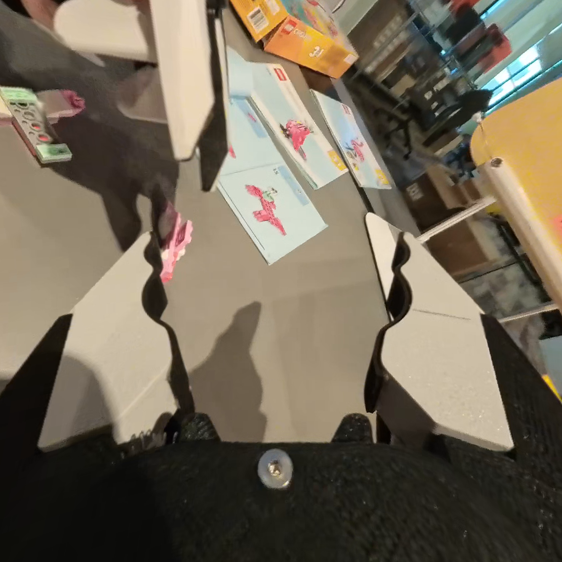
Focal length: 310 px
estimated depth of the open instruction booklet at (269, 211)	307 mm
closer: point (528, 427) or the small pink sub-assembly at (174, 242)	Point (528, 427)
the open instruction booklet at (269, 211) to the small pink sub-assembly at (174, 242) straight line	128 mm
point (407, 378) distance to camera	71 mm
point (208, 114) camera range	116 mm
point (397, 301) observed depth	101 mm
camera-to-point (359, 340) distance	326 mm
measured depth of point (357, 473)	53 mm
